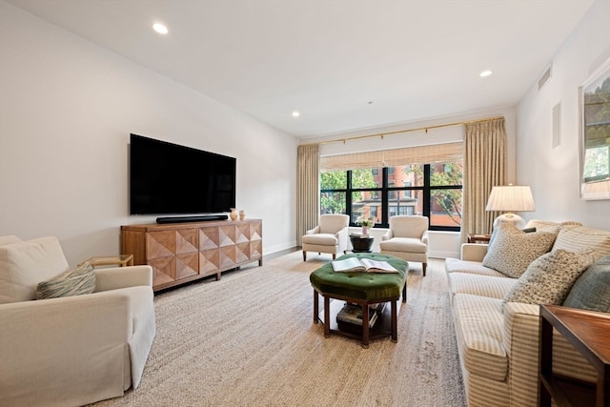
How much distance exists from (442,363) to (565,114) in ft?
8.68

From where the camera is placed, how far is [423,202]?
5.00 metres

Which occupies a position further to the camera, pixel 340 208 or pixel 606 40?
pixel 340 208

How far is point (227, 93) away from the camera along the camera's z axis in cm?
376

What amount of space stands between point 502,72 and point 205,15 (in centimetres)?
347

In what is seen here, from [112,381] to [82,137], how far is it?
237 cm

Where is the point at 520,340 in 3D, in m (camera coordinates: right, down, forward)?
(0.91, 0.58, 1.05)

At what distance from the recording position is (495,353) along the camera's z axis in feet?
3.56

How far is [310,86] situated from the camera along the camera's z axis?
3.49m

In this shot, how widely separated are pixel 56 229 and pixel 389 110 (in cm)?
471

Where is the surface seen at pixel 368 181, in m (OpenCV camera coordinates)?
(1.43, -0.50, 5.62)

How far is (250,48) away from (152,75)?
144 cm

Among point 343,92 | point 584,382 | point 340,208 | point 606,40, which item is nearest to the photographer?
point 584,382

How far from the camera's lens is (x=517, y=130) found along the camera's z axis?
13.3 feet

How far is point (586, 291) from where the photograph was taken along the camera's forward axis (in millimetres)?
1049

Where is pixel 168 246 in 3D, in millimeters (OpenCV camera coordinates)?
(-1558, 489, 2832)

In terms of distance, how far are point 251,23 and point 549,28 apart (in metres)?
2.76

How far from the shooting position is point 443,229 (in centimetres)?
484

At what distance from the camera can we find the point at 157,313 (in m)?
2.36

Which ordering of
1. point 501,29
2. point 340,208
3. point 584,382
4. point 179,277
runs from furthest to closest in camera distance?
point 340,208 > point 179,277 > point 501,29 > point 584,382

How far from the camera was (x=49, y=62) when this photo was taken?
2.31 metres

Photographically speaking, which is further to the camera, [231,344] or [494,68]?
[494,68]
